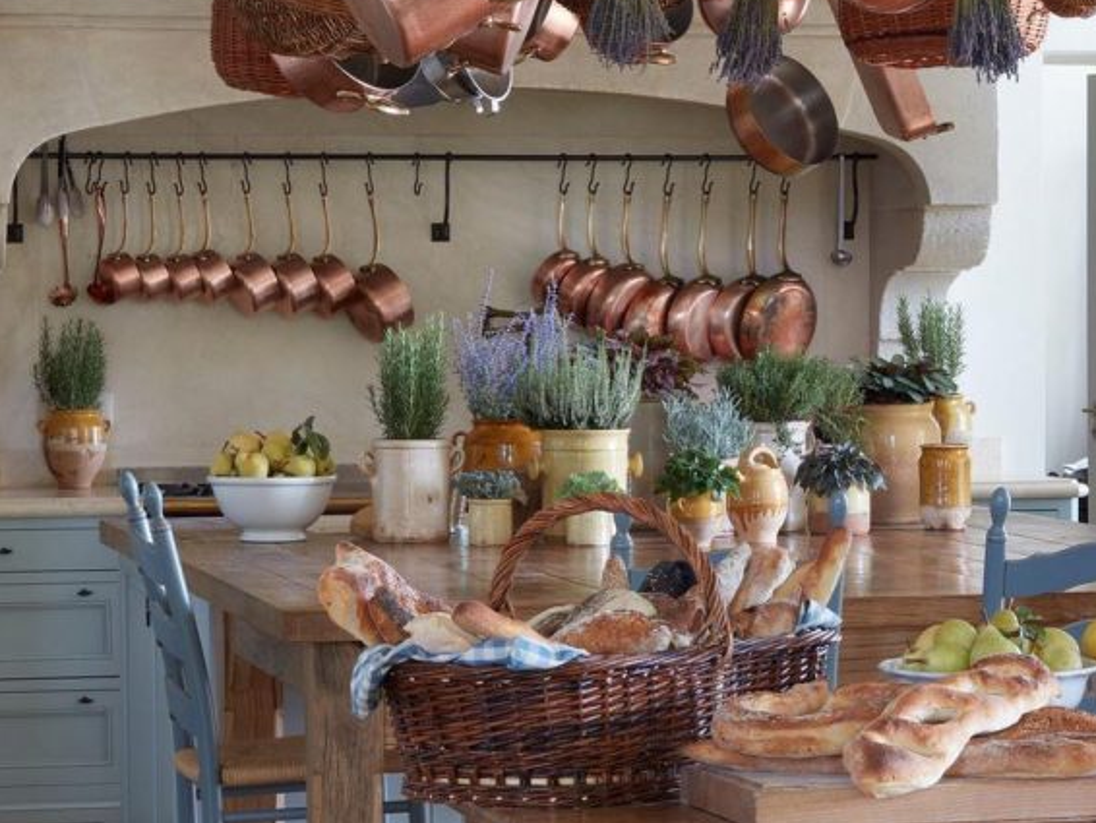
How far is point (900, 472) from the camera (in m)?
6.160
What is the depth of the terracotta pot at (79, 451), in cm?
741.0
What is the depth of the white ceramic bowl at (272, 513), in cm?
572.7
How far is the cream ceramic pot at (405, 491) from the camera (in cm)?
558.6
